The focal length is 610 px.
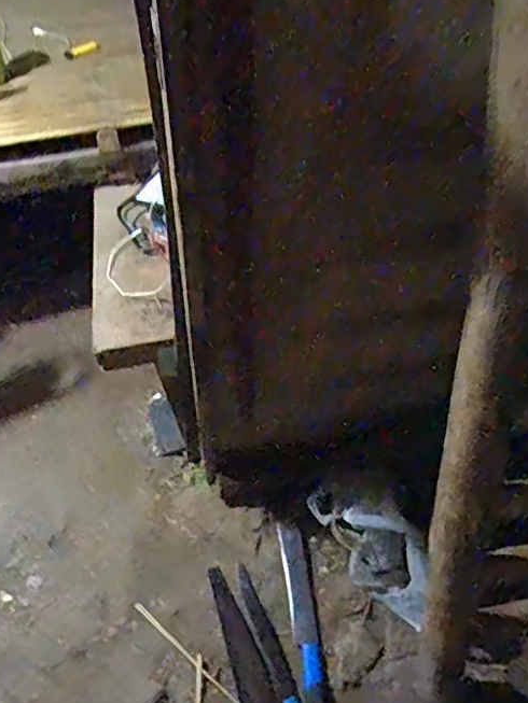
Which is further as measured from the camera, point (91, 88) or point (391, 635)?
point (91, 88)

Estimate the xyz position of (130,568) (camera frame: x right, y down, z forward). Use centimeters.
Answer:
(-27.9, 45.7, 125.4)

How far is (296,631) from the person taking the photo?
46.10 inches

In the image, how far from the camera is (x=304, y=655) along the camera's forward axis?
114.7 cm

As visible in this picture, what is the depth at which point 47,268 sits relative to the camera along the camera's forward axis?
152.7 centimetres

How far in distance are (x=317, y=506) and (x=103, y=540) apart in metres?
0.475

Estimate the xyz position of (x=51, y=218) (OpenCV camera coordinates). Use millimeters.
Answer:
(-507, -317, 1446)

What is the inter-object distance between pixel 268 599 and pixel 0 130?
3.874 ft

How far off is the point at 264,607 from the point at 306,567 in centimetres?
11.7

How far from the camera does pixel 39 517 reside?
1.289m

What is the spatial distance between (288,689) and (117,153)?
116.4 centimetres

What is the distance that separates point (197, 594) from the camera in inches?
47.43

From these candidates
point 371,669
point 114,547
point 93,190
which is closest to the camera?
point 371,669

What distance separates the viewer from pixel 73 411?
4.892 ft

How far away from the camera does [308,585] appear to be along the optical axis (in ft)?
4.001

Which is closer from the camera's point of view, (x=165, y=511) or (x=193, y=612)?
(x=193, y=612)

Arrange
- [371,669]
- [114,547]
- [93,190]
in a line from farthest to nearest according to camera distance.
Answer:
[93,190]
[114,547]
[371,669]

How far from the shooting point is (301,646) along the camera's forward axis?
1155 millimetres

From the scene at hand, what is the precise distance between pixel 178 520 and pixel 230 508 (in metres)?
0.118

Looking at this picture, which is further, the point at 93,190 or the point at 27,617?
the point at 93,190

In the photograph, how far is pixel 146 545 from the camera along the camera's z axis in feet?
4.225

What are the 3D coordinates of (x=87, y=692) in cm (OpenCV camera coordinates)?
(-33.4, 64.7, 112.4)

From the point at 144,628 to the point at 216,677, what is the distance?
6.56 inches
